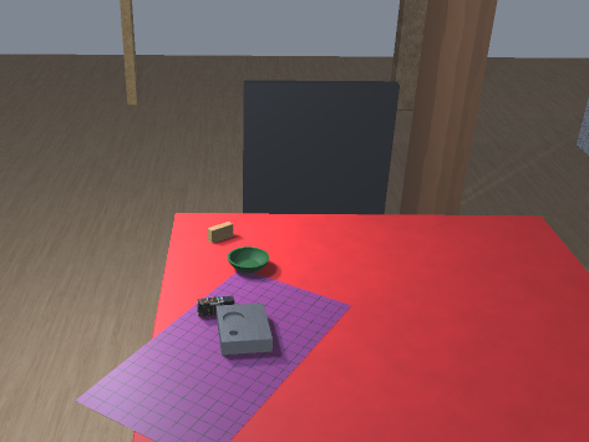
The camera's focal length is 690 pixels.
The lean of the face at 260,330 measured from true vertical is 90°.
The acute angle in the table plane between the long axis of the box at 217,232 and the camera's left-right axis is 40°.
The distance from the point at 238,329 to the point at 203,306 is 10 centimetres.
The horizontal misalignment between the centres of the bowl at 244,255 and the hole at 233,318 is 22 centimetres.
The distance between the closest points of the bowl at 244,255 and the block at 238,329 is 13 centimetres.
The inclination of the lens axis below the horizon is 27°.
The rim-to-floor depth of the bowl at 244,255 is 2 centimetres.
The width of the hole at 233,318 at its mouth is 4 centimetres.
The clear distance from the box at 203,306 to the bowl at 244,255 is 11 centimetres.
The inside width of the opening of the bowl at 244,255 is 7 centimetres.
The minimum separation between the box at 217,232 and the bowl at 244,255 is 8 centimetres.
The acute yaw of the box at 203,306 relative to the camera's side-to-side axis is 14°.
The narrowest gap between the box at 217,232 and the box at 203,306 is 25 centimetres.
